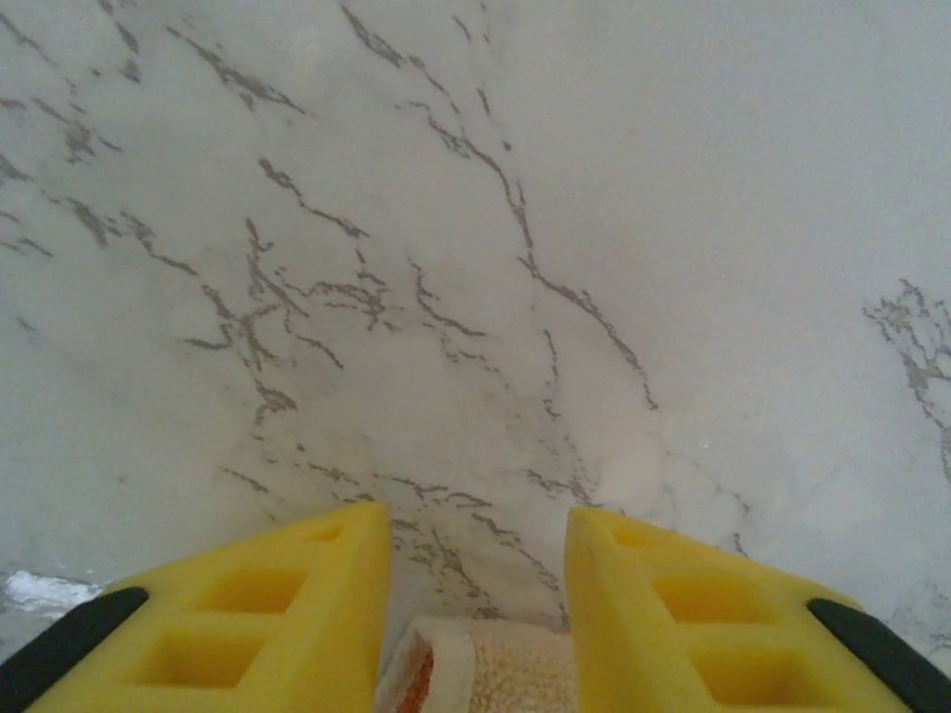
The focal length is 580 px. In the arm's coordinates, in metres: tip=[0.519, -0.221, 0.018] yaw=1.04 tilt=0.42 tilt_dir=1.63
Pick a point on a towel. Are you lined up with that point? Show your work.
Towel: at (453, 664)
Spot straight below the gripper: (474, 526)
Gap right in the picture ~ -0.008 m
Gap up in the picture ~ -0.014 m
Picture right, in the arm's axes = (cos(yaw), sin(yaw)) = (cos(1.04), sin(1.04)) = (0.506, 0.862)
Picture up, in the arm's axes = (-sin(yaw), cos(yaw)) = (-0.862, 0.506)
Move = gap right * picture right + gap up * picture up = -0.008 * (0.506, 0.862) + (-0.014) * (-0.862, 0.506) = (0.008, -0.014) m
New position = tip + move = (0.519, -0.221) + (0.008, -0.014) = (0.527, -0.235) m
Length of the move = sqrt(0.008**2 + (-0.014)**2) = 0.016 m
Lined up (within 0.02 m)? 0.016 < 0.02, so yes
